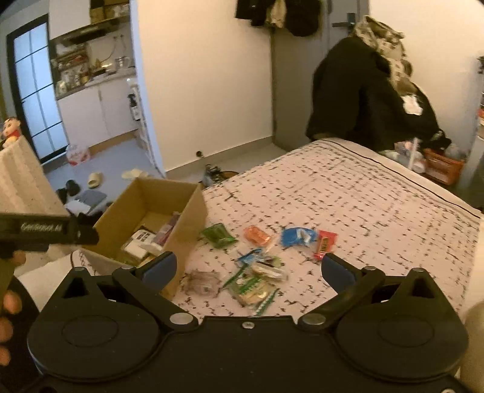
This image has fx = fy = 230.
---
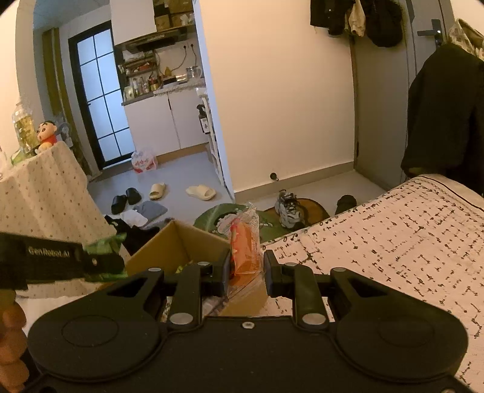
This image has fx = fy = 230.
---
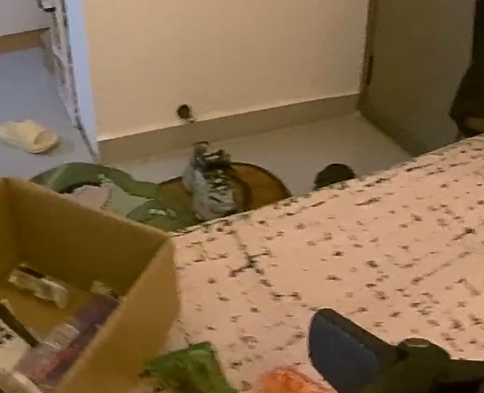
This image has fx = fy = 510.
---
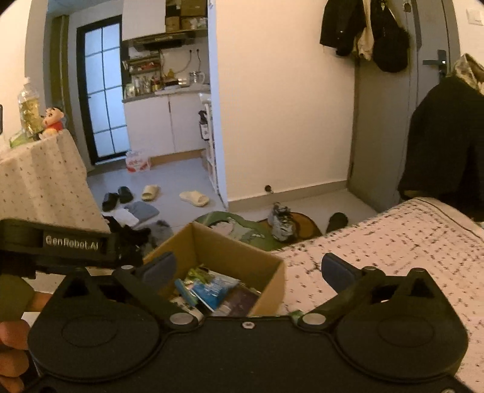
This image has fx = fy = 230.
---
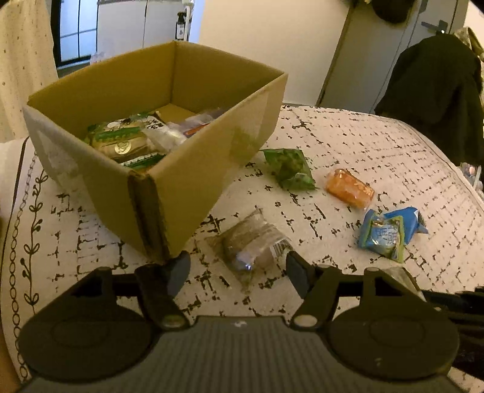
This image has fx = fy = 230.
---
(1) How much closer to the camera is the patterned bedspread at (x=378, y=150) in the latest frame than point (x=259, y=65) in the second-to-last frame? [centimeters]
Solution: 73.2 cm
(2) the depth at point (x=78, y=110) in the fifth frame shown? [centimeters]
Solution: 15.3 cm
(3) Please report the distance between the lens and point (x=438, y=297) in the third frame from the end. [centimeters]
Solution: 39.9 cm
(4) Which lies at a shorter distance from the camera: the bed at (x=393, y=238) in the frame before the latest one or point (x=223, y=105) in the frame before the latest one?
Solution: the bed at (x=393, y=238) in the frame before the latest one
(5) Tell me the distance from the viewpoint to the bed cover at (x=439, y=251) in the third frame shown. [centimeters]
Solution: 44.8 cm
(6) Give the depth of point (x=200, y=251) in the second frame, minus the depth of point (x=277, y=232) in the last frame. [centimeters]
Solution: 15.7 cm
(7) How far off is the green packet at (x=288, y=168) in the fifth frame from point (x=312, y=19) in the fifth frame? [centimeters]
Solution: 134.9 cm
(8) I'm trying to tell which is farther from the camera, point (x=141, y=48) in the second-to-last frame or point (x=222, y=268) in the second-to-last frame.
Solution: point (x=141, y=48) in the second-to-last frame
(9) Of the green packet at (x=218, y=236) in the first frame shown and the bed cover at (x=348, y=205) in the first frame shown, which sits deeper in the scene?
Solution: the bed cover
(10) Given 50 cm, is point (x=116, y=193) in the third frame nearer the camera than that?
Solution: nope
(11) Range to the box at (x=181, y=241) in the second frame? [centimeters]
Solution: 32.8 cm
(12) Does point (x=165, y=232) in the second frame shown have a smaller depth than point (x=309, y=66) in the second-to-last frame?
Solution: yep
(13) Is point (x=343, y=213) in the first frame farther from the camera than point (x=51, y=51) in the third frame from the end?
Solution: nope
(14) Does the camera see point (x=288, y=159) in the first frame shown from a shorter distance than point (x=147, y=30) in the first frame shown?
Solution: yep
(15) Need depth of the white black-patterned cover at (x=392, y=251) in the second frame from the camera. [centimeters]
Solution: 30.4 cm
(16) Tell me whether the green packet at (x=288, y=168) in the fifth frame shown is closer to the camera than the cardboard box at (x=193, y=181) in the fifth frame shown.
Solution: nope
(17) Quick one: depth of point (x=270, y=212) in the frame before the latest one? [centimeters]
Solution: 122.6 cm
